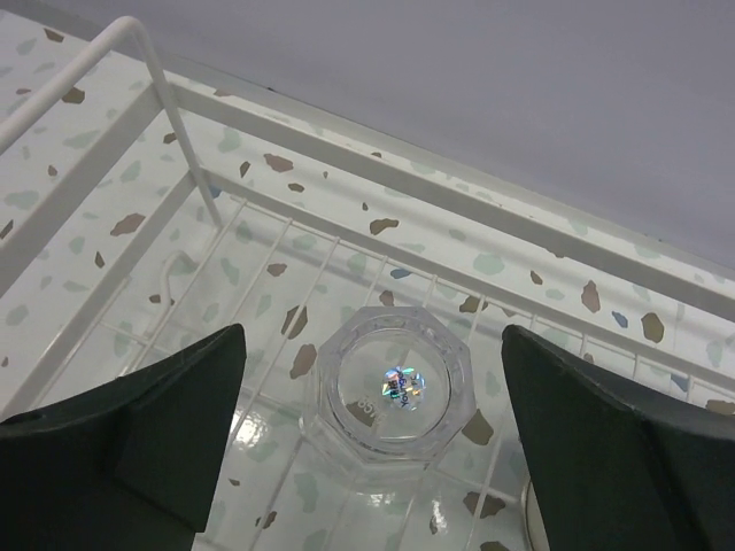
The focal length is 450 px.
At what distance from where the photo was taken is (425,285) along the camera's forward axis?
0.887 ft

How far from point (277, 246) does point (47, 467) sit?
214mm

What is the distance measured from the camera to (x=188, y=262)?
260 millimetres

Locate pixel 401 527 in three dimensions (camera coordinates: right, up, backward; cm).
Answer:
(1.2, -11.9, -21.8)

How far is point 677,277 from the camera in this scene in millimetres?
163

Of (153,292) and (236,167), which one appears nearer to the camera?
(153,292)

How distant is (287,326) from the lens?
0.252 metres

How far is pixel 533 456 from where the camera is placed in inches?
4.66

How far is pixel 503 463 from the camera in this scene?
0.769ft

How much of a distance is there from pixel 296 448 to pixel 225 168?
17.8cm

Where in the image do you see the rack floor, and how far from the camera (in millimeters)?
(271, 255), 266 millimeters

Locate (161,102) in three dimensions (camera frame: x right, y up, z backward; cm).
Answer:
(-8.6, 7.2, -18.0)

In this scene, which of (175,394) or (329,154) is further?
(329,154)

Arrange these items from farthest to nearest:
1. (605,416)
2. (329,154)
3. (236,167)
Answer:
(236,167) → (329,154) → (605,416)

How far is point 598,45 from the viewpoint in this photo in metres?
0.228

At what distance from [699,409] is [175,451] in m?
0.106

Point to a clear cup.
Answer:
(391, 385)

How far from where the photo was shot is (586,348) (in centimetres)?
26.4

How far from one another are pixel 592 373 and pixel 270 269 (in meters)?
0.201
